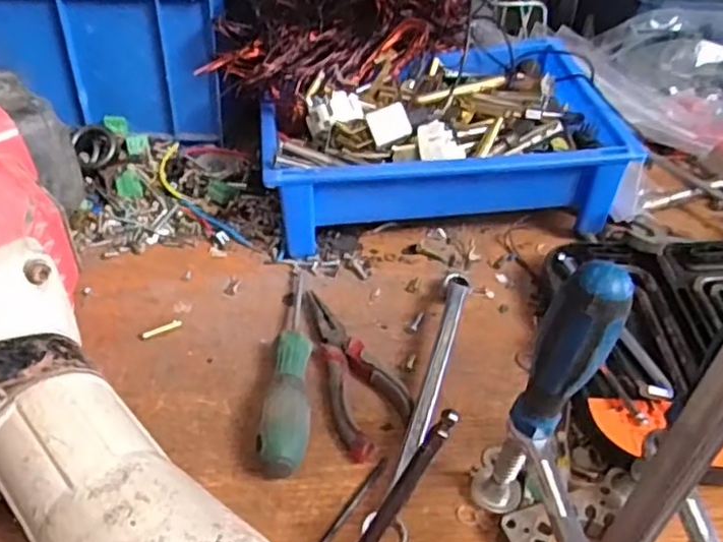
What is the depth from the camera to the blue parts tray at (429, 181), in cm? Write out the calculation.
Edge pixels: (262, 181), (644, 147)
Physical span parallel to the image plane ≈ 36.2 cm
Span in the image = √((644 - 262)² + (181 - 147)²) = 384 px
Focal length ≈ 670 px
Distance = focal length · physical span / span in the image = 670 · 36.2 / 384 = 63.2 cm
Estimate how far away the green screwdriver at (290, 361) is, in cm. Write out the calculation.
Edge pixels: (304, 272), (264, 471)
Physical span parallel to the image plane ≈ 14.5 cm
Span in the image = √((304 - 264)² + (471 - 272)²) = 203 px
Distance = focal length · physical span / span in the image = 670 · 14.5 / 203 = 47.9 cm
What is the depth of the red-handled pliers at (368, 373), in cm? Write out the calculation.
Edge pixels: (305, 293), (407, 422)
Physical span parallel to the image plane ≈ 11.8 cm
Span in the image = √((407 - 305)² + (422 - 293)²) = 164 px
Distance = focal length · physical span / span in the image = 670 · 11.8 / 164 = 48.2 cm
